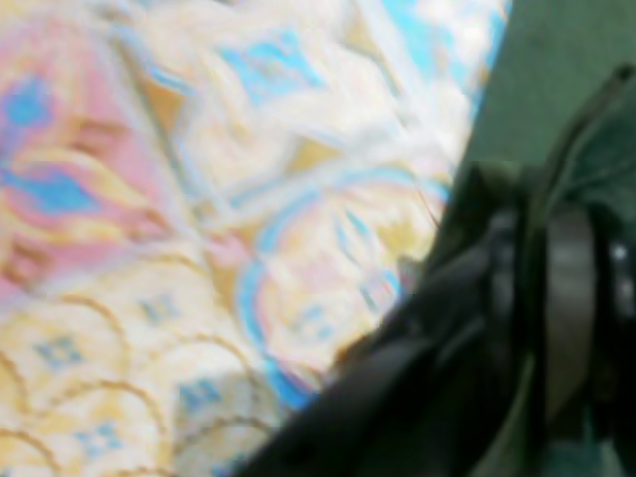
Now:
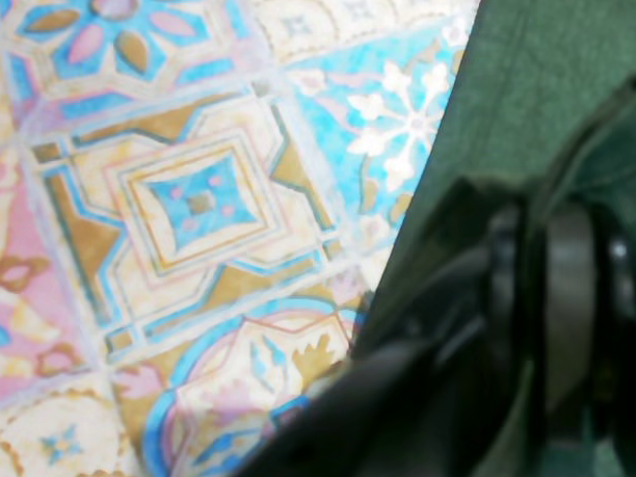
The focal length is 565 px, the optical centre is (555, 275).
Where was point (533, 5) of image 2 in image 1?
out of view
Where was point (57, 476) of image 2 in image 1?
[159, 339]
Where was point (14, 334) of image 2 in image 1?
[100, 200]
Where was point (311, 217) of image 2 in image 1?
[383, 86]
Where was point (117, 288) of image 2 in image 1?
[198, 155]
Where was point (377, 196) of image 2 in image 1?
[450, 66]
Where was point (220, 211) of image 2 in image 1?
[291, 77]
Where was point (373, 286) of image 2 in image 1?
[452, 157]
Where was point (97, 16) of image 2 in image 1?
out of view
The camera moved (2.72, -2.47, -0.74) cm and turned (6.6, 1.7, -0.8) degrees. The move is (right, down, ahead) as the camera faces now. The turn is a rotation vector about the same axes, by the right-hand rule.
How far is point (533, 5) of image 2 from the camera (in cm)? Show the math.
Same point in image 1: out of view, so can't triangulate
Estimated depth ≈ 28.4 cm
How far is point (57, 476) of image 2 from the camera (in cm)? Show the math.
Same point in image 1: (159, 339)
Lens distortion: too large to triangulate
Estimated depth ≈ 17.8 cm
